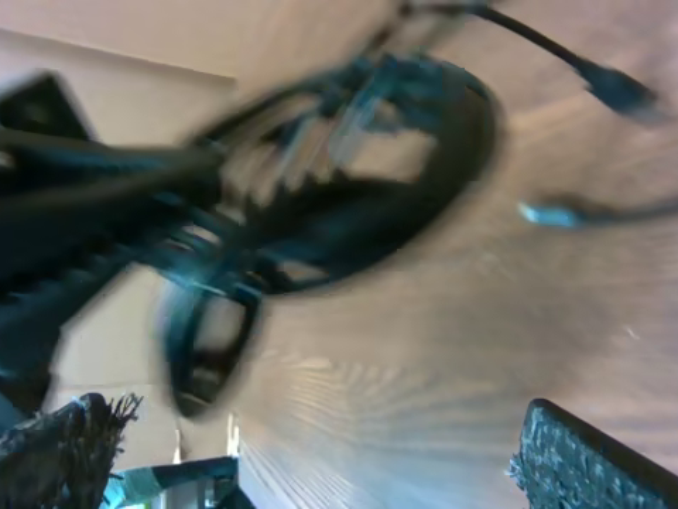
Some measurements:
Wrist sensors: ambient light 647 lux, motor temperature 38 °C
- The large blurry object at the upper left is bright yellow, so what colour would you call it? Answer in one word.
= Black
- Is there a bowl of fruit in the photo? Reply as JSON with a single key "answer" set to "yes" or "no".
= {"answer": "no"}
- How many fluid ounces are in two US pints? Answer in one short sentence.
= Two US pints equal 32 US fluid ounces.
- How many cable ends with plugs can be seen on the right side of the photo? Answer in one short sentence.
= Two cable ends with plugs can be seen on the right.
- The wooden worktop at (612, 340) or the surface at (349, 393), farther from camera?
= surface at (349, 393)
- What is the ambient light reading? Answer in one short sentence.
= The ambient light reading is 647 lux.
